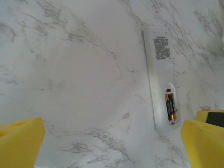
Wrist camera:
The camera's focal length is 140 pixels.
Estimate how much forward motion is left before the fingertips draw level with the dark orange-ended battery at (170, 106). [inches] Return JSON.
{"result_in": 4.5}
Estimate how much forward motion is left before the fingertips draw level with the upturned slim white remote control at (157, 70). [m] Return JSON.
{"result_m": 0.135}
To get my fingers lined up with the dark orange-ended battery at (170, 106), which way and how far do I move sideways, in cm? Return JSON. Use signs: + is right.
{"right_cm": 9.7}
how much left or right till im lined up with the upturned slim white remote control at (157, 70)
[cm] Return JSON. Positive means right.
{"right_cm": 7.0}
